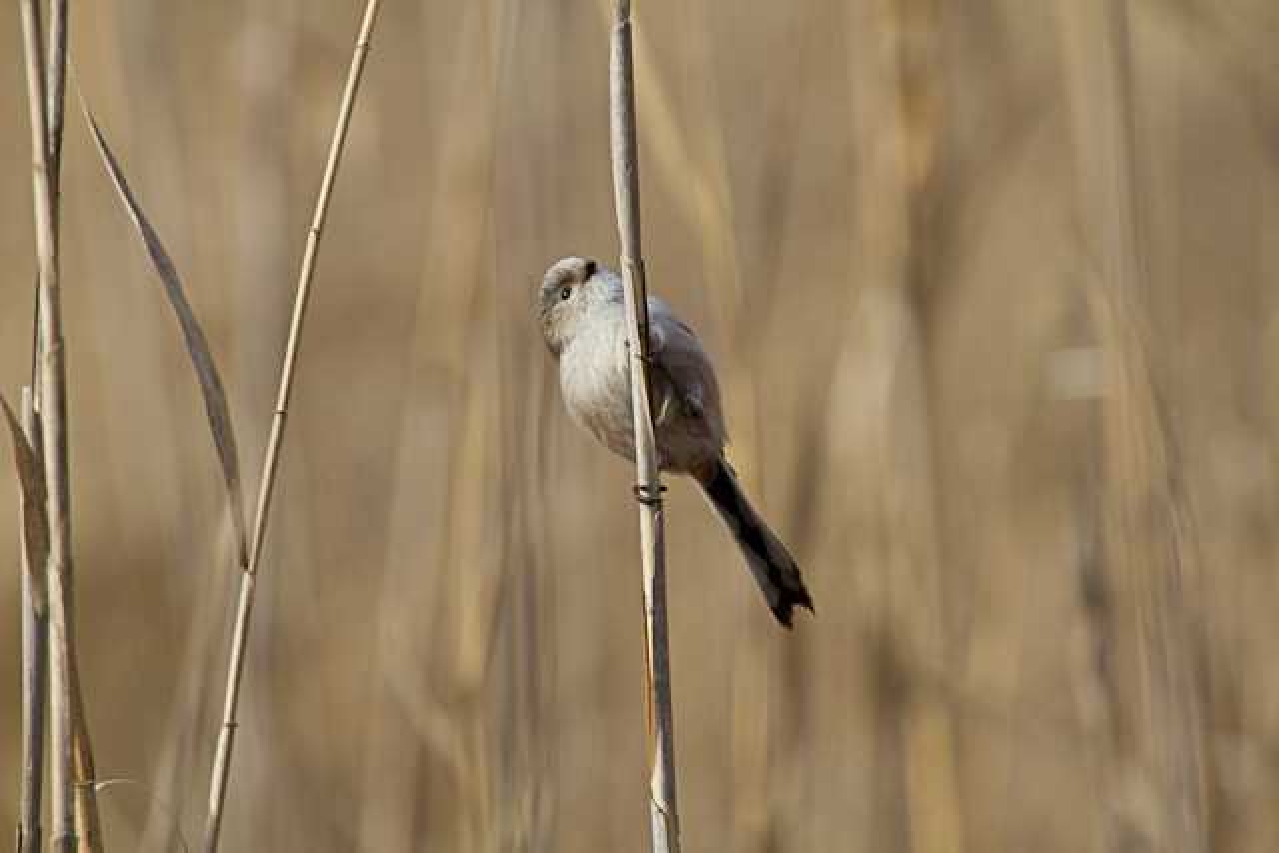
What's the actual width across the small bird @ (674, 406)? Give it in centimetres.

4.1 cm

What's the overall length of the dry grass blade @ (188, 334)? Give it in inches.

4.8 in

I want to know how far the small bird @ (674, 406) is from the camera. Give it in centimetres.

81.7 cm

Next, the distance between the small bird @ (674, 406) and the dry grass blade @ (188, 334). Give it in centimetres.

19.7 cm

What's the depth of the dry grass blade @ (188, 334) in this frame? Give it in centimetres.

66.5 cm

